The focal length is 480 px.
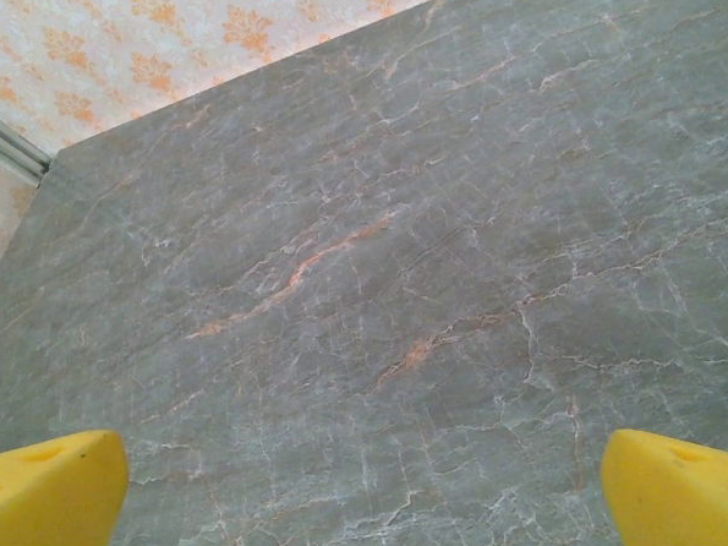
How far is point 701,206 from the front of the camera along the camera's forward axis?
24.0 centimetres

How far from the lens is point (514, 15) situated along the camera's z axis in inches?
14.74

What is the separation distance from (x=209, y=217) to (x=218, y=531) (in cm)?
25.4

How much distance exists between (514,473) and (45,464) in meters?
0.197

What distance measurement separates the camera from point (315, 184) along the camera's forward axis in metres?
0.380

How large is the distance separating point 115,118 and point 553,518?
2.166ft

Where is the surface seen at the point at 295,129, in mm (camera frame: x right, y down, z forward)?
(-62, -129, 429)

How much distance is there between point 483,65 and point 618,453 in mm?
335

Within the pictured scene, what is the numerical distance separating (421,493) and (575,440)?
77 mm

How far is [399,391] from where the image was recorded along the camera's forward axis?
0.263 m

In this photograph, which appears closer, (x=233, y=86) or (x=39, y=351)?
(x=39, y=351)

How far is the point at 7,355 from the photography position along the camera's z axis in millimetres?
461

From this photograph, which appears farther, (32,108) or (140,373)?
(32,108)

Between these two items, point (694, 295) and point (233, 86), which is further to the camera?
point (233, 86)

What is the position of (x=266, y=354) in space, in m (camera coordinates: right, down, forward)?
(-0.065, 0.054, 0.318)

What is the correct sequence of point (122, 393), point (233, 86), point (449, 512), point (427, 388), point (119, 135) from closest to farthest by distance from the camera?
1. point (449, 512)
2. point (427, 388)
3. point (122, 393)
4. point (233, 86)
5. point (119, 135)

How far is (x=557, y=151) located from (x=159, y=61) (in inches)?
18.06

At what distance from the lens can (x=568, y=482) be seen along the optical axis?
20.7 cm

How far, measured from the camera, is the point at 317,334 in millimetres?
307

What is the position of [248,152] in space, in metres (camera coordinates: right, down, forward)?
(-0.107, -0.112, 0.445)

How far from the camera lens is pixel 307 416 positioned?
0.923 feet

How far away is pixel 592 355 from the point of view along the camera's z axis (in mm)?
228

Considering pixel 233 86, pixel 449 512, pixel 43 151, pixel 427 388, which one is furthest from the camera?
pixel 43 151
